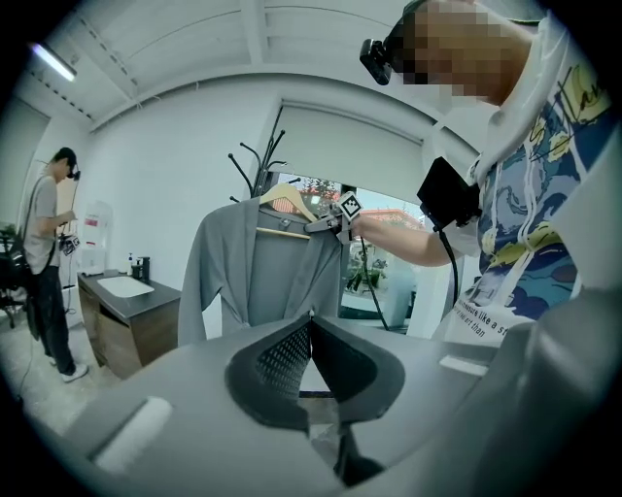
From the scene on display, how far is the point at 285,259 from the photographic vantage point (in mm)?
454

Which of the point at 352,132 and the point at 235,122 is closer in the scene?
the point at 235,122

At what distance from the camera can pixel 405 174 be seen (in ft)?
3.65

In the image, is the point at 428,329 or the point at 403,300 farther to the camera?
the point at 403,300

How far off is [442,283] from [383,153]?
123.2cm

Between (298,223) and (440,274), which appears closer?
(298,223)

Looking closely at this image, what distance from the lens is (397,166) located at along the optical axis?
1105 mm

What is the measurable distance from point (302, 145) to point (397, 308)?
1.79 m

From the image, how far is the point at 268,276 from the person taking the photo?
439mm

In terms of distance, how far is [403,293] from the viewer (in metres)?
1.34

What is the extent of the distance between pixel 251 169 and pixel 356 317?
156.0cm

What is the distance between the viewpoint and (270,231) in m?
0.43

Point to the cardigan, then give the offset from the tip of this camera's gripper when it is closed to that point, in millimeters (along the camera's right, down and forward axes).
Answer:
(261, 272), offset (-160, 23, 323)

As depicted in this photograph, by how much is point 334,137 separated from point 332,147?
0.11 meters

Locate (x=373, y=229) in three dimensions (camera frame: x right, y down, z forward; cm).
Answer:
(20.3, -5.9, 45.9)

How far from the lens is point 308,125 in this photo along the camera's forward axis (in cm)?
104.6

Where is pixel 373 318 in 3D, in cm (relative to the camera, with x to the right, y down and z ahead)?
(63.2, 73.0, 134.7)

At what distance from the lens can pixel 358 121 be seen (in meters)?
1.08
